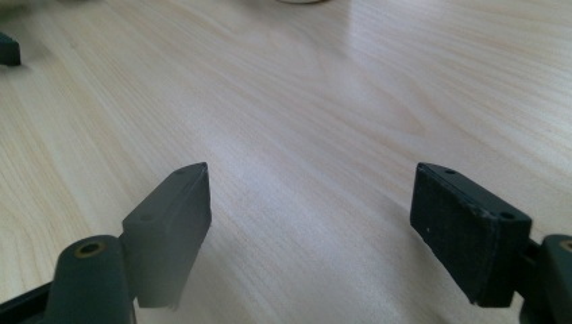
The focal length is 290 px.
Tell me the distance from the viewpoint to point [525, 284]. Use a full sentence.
Point [525, 284] is at a depth of 0.06 metres.
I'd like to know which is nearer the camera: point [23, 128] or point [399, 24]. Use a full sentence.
Looking at point [23, 128] and point [399, 24], the camera sits closer to point [23, 128].
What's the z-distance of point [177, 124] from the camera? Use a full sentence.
Along the camera's viewing axis, point [177, 124] is 0.15 metres out.
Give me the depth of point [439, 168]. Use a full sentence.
From the look of it, point [439, 168] is 0.09 metres from the camera.
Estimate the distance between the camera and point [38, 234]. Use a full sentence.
Point [38, 234] lies at roughly 0.12 metres from the camera.
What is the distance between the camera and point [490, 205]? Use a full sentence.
From the viewpoint of this photo, point [490, 205] is 0.07 metres away.
